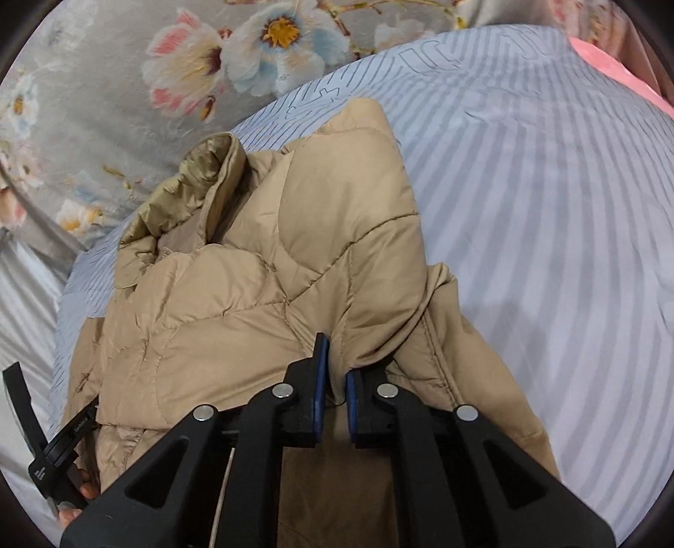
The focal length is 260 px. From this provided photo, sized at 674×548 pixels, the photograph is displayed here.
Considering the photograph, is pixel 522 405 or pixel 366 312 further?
pixel 366 312

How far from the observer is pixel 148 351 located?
0.479 feet

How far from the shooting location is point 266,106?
404mm

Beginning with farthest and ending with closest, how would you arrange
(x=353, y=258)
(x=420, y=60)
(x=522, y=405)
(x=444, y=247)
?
(x=420, y=60) > (x=444, y=247) > (x=353, y=258) > (x=522, y=405)

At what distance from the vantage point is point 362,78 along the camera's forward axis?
32.9 cm

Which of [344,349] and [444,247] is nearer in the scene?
[344,349]

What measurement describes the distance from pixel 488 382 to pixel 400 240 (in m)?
0.061

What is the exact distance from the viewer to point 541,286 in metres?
0.089

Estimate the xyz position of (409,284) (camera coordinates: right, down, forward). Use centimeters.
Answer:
(2.7, 0.4, 9.2)

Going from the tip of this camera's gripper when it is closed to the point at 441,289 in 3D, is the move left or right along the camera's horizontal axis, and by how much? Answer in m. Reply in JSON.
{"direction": "right", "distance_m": 0.040}

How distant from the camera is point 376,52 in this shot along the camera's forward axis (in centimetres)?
34.1

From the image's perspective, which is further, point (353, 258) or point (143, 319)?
point (143, 319)

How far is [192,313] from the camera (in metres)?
0.145

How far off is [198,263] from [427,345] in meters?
0.160

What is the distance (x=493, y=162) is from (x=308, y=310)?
0.506ft

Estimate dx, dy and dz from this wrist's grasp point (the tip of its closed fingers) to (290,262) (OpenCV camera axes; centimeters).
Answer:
(-2.4, -4.2, 0.2)

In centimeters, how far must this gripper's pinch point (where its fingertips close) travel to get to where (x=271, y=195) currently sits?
10.9

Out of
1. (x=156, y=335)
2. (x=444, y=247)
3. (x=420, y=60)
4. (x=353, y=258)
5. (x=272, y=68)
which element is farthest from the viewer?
(x=272, y=68)

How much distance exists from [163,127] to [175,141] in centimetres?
4.4

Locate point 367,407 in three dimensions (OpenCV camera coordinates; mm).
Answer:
(10, 41, 72)

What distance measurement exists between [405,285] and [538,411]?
0.074m

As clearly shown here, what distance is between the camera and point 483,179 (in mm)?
138

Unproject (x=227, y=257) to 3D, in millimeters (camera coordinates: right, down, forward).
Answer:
(-73, -11, 163)

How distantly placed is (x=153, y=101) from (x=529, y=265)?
568 millimetres

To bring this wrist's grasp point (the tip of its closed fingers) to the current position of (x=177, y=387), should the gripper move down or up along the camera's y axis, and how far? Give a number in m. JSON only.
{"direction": "down", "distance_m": 0.027}

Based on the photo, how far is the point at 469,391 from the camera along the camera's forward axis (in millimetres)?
68

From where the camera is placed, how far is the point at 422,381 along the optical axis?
0.259 ft
